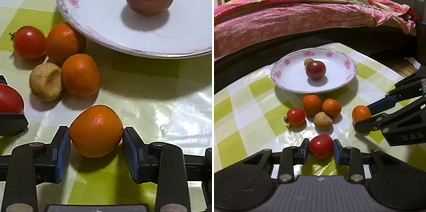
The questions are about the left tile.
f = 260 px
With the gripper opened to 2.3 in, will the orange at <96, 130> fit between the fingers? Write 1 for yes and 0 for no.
1

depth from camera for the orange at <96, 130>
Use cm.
13.7

